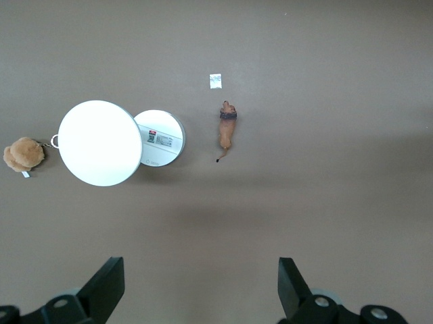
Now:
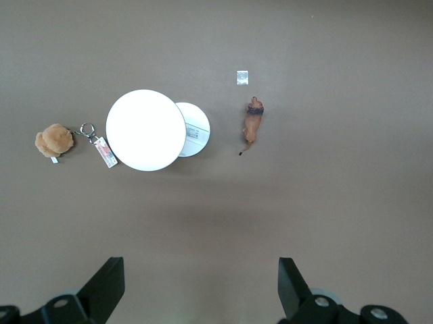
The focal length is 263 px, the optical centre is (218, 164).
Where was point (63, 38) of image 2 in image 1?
[27, 48]
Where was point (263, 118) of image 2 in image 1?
[239, 122]
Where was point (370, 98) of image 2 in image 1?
[351, 97]
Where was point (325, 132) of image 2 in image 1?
[305, 135]
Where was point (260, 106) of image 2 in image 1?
[232, 111]
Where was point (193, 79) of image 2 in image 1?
[165, 85]
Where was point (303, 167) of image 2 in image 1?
[284, 172]
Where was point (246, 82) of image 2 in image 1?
[220, 86]
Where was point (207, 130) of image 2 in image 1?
[180, 138]
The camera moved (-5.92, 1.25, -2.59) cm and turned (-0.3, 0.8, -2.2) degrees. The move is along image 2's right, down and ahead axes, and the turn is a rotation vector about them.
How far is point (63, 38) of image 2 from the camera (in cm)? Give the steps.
Match in image 1: (27, 48)
Lens distortion: small
Without the rotation = (27, 48) rotated by (0.3, -0.8, 2.2) degrees = (26, 38)
Parallax in x = 26 - 63 = -37 px
Pixels from centre = 26 - 218 = -192 px
Depth = (focal length * move right - pixels from centre * move ahead) / parallax = (263 * (-5.92) - (-192) * (-2.59)) / (-37) = (-1556.96 - 497.28) / (-37) = -2054.24 / (-37) = 55.5 cm
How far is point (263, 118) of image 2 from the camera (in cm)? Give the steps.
Match in image 1: (239, 122)
Lens distortion: small
Without the rotation = (239, 122) rotated by (0.3, -0.8, 2.2) degrees = (237, 121)
Parallax in x = 237 - 263 = -26 px
Pixels from centre = 237 - 218 = 19 px
Depth = (focal length * move right - pixels from centre * move ahead) / parallax = (263 * (-5.92) - 19 * (-2.59)) / (-26) = (-1556.96 - (-49.21)) / (-26) = -1507.75 / (-26) = 58.0 cm
